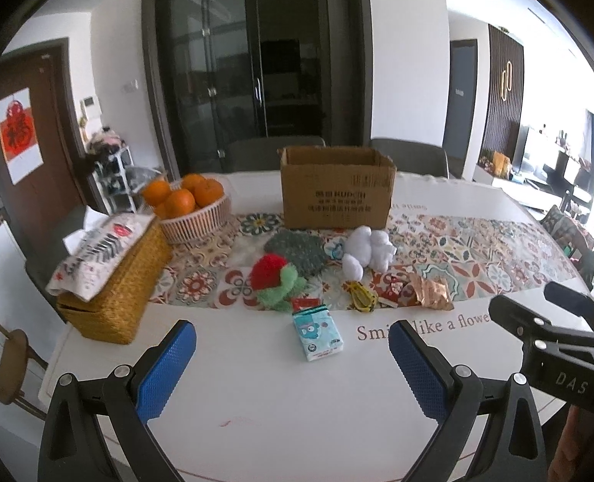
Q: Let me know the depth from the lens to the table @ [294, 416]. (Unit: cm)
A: 23.1 centimeters
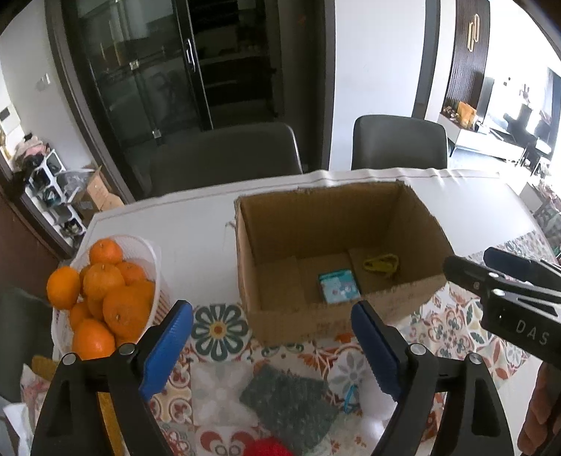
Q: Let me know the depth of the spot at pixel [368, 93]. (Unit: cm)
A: 113.6 centimeters
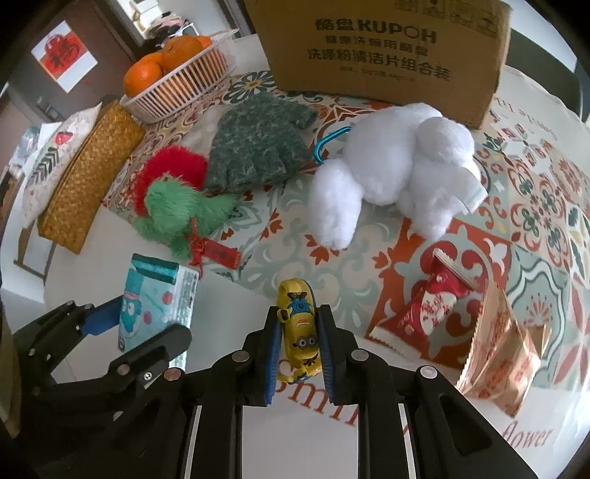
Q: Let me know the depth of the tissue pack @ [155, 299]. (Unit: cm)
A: 11.0 centimeters
